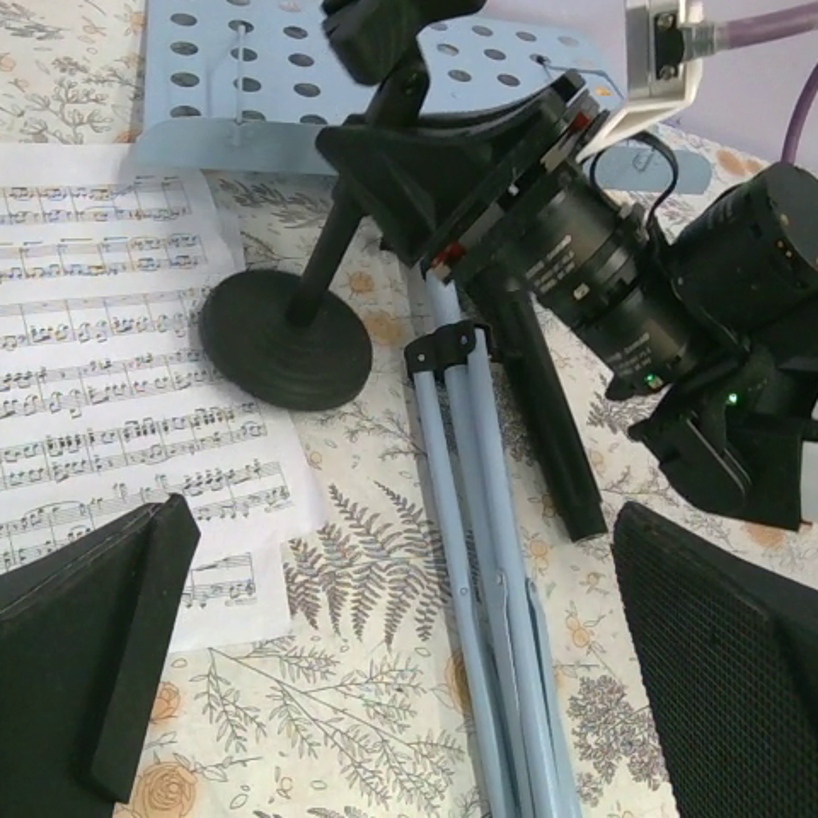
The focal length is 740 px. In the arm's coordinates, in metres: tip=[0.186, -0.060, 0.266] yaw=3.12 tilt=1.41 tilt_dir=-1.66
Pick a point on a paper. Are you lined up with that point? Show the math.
Paper: pixel (40, 256)
Going straight down, the gripper lands at: (202, 699)
Error right in the image ≈ -0.130 m
Error up in the image ≈ 0.240 m
Image right, in the arm's axes = (cos(yaw), sin(yaw)) = (cos(3.12), sin(3.12)) = (-1.000, 0.022)
Image up, in the arm's axes = (-sin(yaw), cos(yaw)) = (-0.022, -1.000)
Move = error right × image right + error up × image up = -0.130 × (-1.000, 0.022) + 0.240 × (-0.022, -1.000) = (0.125, -0.243) m
Goal = tip + move = (0.186, -0.060) + (0.125, -0.243) = (0.311, -0.303) m
Length of the move = √(0.125² + (-0.243)²) = 0.273 m
Lined up (within 0.02 m)? 0.273 ≥ 0.02, so no
